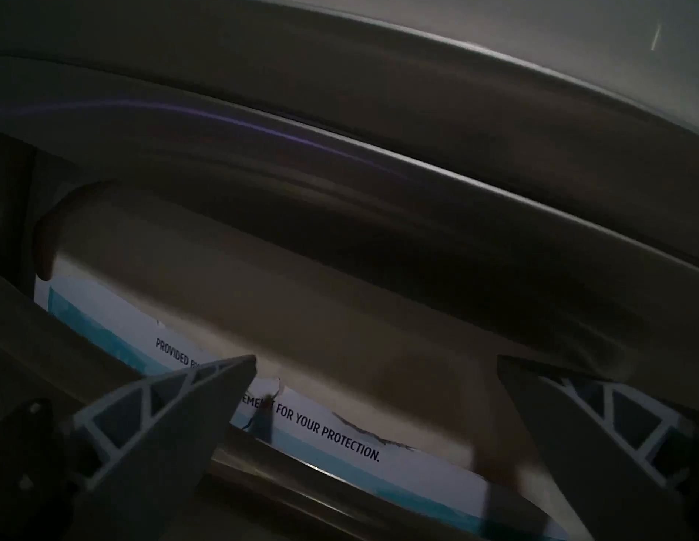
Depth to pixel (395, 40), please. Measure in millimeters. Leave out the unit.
74
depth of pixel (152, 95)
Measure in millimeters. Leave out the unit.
99
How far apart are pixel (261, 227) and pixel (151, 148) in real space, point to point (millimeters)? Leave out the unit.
43
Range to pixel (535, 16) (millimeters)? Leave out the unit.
68
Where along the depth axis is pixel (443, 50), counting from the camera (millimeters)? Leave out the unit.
72
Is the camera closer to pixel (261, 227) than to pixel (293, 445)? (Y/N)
Y
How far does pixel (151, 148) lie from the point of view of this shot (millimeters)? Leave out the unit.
105
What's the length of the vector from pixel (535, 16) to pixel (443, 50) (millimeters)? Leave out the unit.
23
